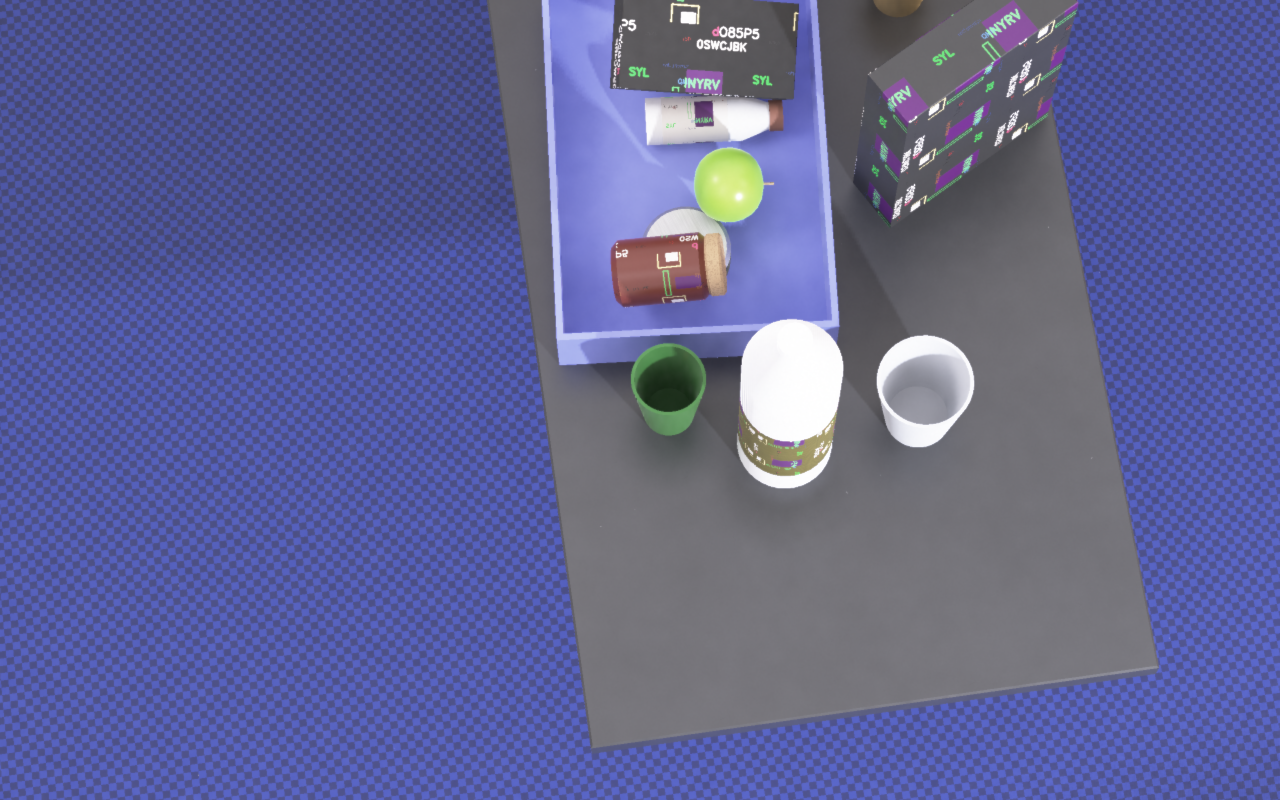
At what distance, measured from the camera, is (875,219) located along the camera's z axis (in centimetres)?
321.5

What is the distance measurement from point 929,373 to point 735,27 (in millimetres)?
372

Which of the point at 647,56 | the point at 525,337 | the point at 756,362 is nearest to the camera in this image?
the point at 756,362

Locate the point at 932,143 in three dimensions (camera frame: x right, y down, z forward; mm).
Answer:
(265, -232, 3060)

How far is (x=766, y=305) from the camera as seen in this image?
10.460 feet

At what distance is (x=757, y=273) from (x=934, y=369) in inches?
7.88

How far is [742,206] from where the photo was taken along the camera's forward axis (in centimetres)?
314.2

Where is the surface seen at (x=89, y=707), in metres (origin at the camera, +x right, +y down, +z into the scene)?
(-0.603, 0.337, 3.699)

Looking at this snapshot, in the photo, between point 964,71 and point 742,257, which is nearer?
point 964,71

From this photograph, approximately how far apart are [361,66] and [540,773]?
0.857 m

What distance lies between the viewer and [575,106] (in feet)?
10.661

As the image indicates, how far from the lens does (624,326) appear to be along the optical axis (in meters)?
3.184

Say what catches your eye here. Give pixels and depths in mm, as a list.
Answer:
- box (705,47): 3157 mm
- cup (923,389): 3161 mm

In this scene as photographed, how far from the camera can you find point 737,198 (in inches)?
123.46

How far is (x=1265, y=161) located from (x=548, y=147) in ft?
3.516

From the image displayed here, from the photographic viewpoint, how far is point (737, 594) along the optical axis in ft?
10.202

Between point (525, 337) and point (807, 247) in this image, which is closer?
point (807, 247)

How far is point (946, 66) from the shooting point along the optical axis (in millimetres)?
2969
